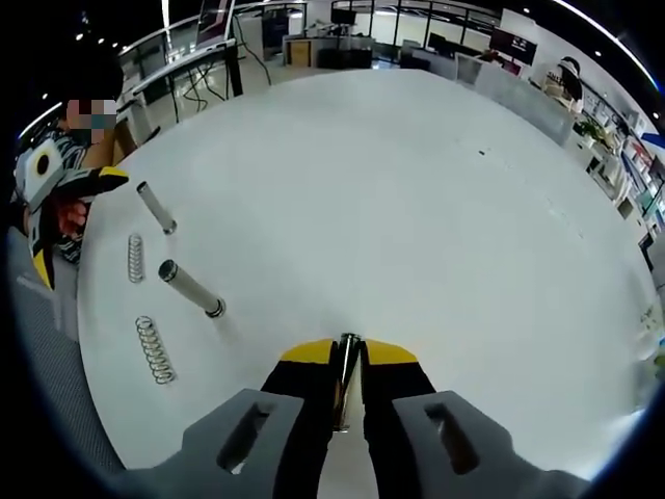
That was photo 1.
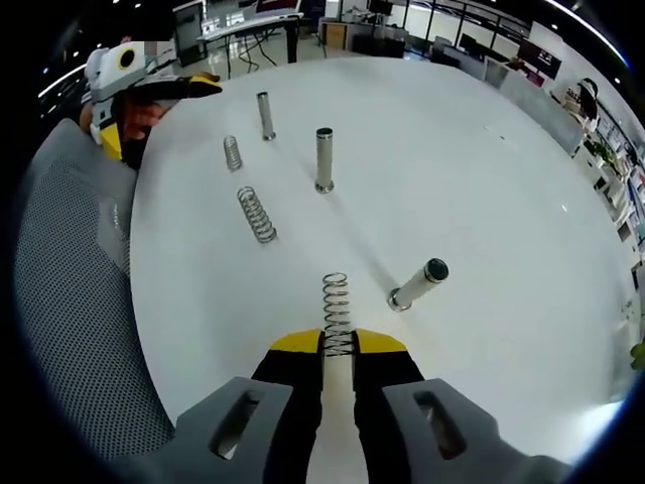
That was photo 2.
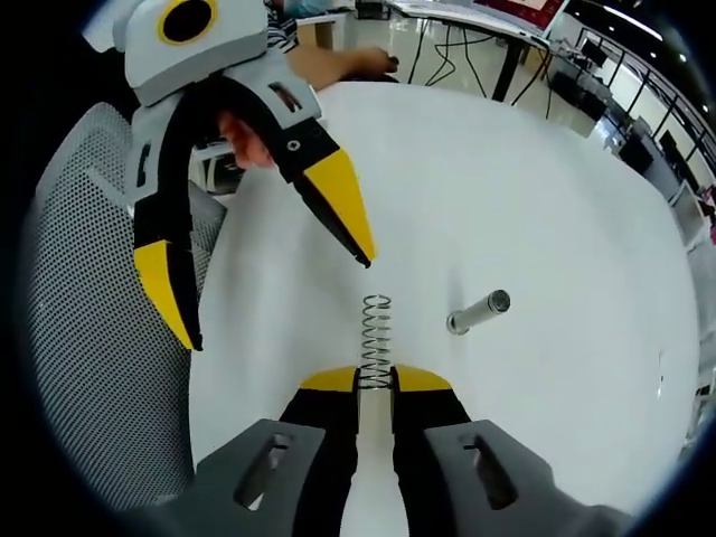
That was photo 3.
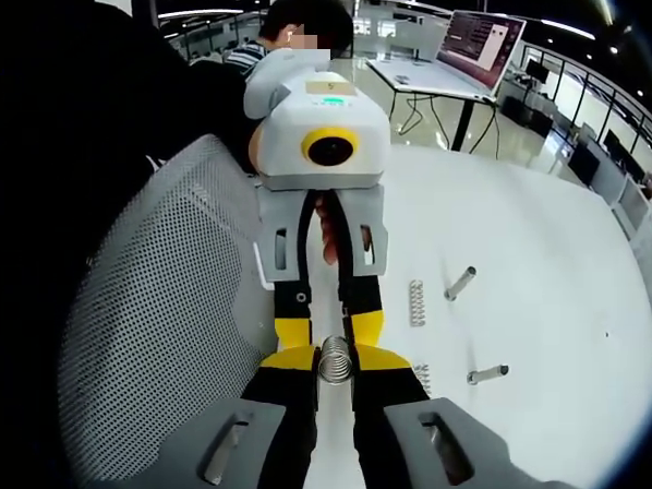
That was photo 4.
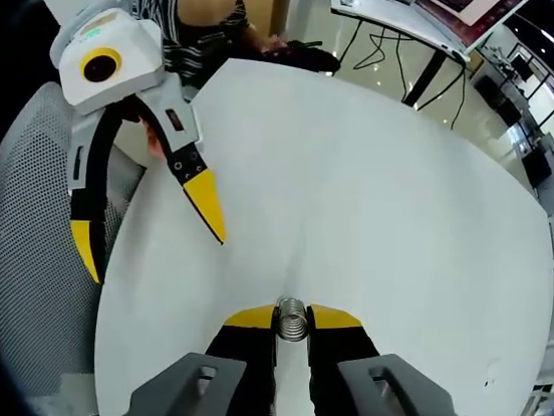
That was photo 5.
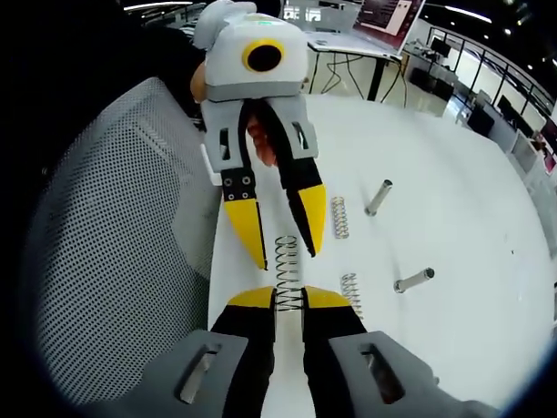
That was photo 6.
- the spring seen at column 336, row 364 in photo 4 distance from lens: 11 centimetres
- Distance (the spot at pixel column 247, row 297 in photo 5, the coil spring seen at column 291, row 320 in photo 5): 9 centimetres
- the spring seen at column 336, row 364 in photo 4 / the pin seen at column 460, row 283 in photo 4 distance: 17 centimetres
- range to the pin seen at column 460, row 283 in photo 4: 21 centimetres
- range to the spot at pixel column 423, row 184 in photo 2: 19 centimetres
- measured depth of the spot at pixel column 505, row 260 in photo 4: 27 centimetres
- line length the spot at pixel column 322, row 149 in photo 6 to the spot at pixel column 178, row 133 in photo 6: 22 centimetres
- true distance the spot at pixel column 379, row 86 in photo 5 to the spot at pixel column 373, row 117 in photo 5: 91 centimetres
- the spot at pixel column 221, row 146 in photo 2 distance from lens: 22 centimetres
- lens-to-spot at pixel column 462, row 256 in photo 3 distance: 17 centimetres
